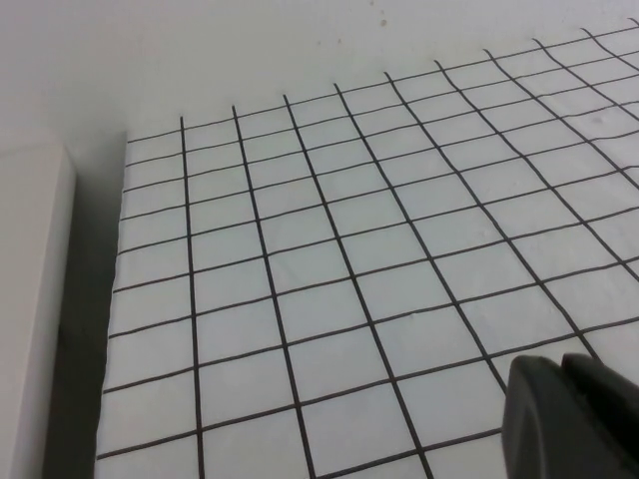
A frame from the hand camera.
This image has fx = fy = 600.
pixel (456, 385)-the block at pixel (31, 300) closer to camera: Pixel (456, 385).
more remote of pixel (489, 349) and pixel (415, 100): Pixel (415, 100).
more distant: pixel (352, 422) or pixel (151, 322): Pixel (151, 322).
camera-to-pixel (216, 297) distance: 15.0 inches.
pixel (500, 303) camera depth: 13.4 inches.
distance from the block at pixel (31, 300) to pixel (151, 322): 4.1 inches.
